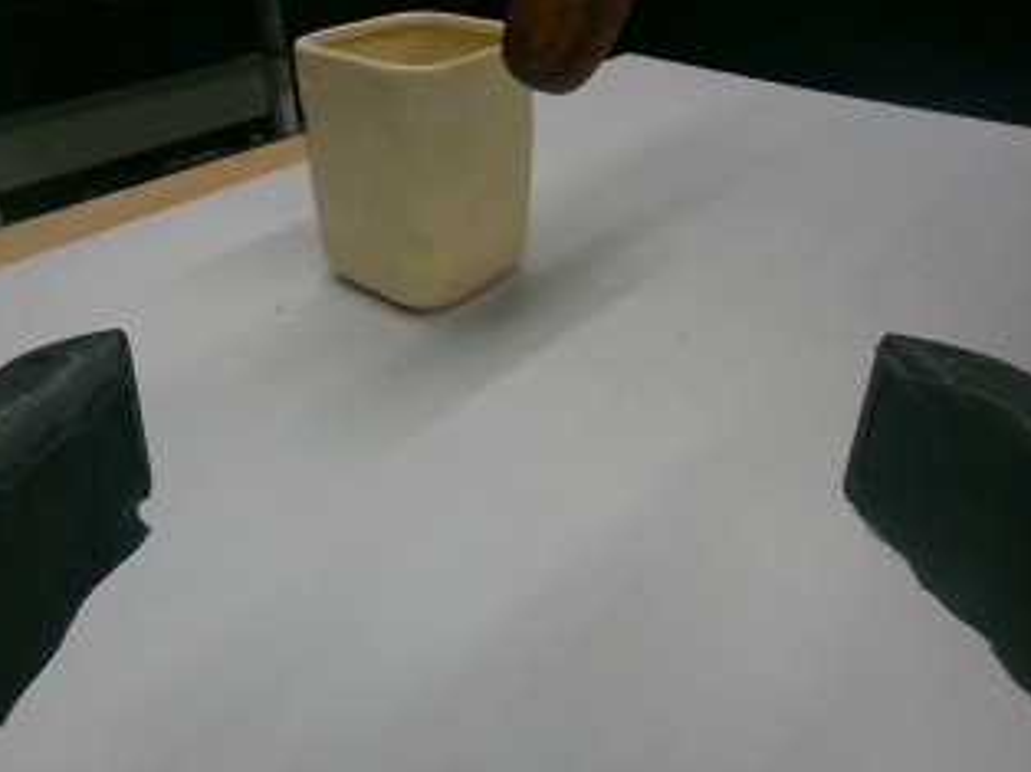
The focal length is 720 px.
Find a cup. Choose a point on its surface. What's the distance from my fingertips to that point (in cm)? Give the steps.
Where the fingertips would meet: pixel (478, 353), depth ≈ 10.8 cm
Cup: pixel (415, 152), depth ≈ 27.9 cm
Ahead = object depth - fingertip depth = 27.9 - 10.8 = 17.1 cm
Right of the fingertips ≈ -1.7 cm
Down from the fingertips ≈ -8.6 cm
Straight-line distance = sqrt(ahead^2 + right^2 + down^2) = sqrt(17.1^2 + (-1.7)^2 + (-8.6)^2) = 19.2 cm
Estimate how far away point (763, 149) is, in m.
0.490
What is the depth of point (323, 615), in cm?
20.9
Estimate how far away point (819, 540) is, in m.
0.229
